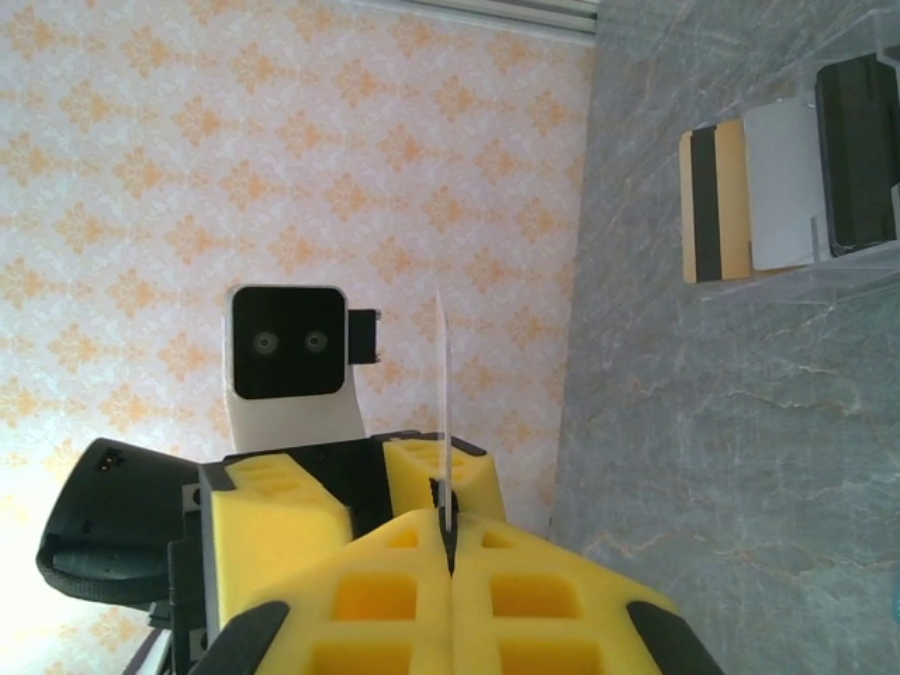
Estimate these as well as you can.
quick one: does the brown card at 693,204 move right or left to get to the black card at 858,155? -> right
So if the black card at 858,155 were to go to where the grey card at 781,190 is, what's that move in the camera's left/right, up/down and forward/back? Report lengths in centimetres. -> 1.4 centimetres to the left, 0.7 centimetres down and 3.1 centimetres forward
